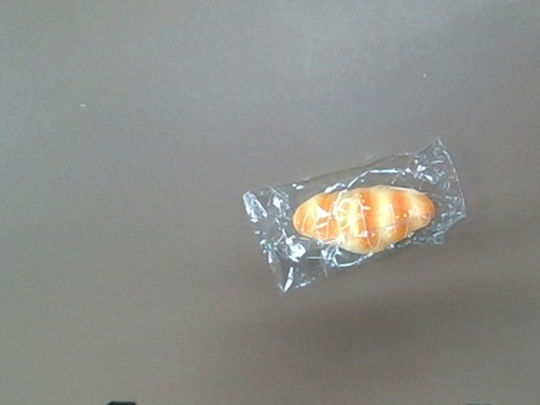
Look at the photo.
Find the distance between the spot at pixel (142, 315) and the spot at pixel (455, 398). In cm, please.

33.8 cm

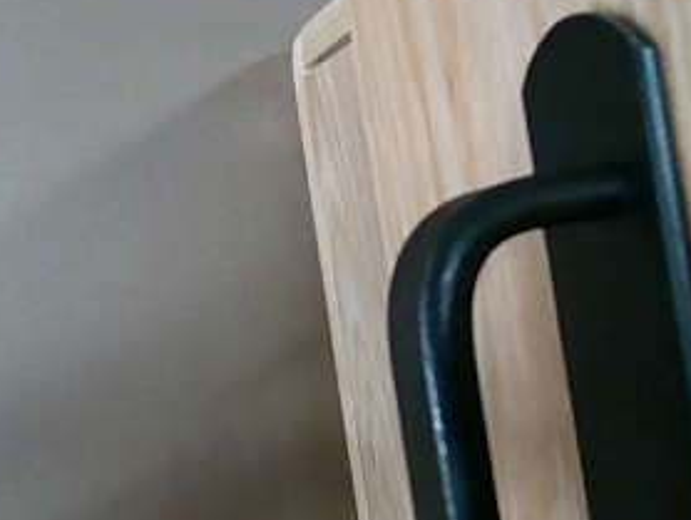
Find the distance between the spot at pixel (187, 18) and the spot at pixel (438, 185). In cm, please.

20.8 cm

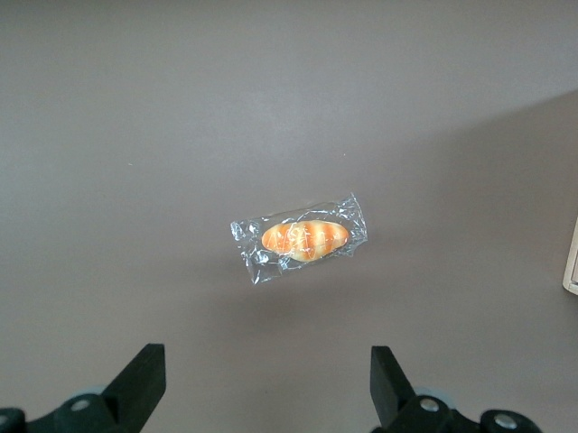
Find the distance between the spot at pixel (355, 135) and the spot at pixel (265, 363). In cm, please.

40.7 cm

